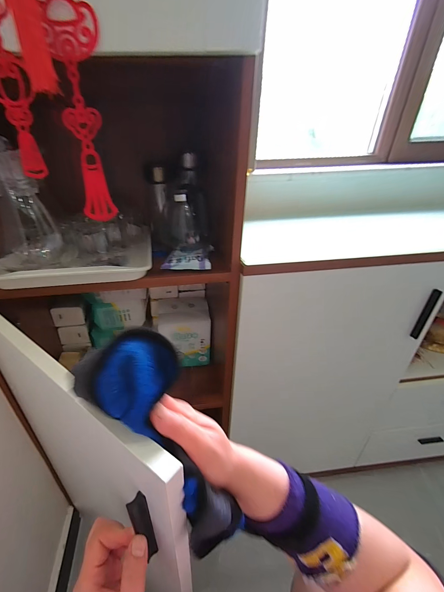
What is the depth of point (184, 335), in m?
0.762
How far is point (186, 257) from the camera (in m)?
0.553
